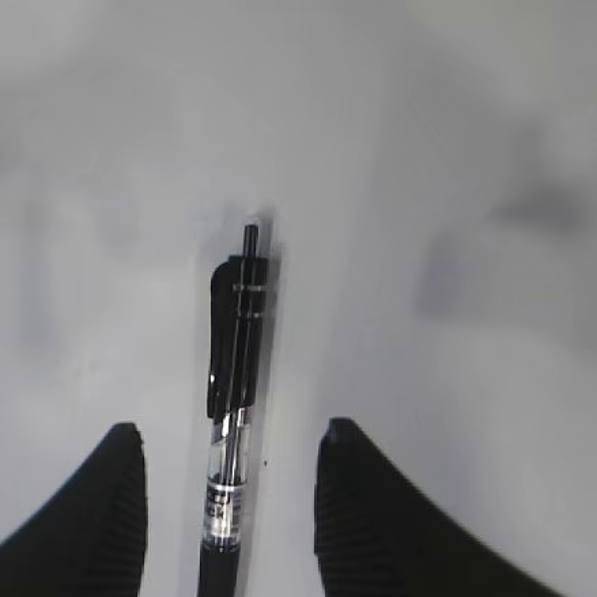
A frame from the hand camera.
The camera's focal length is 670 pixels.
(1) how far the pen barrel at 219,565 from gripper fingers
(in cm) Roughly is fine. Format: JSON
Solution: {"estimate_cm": 9}
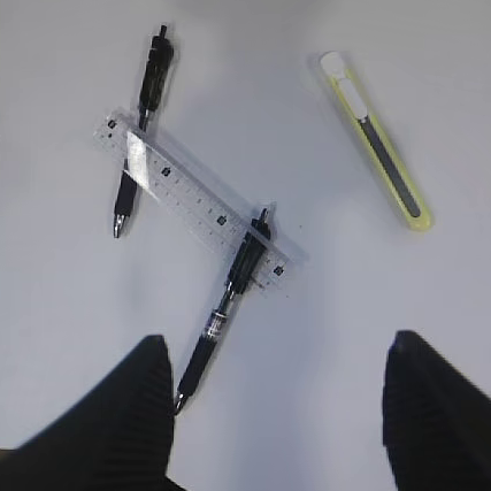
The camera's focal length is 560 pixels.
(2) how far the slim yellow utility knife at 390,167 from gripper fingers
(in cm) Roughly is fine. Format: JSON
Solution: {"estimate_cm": 25}
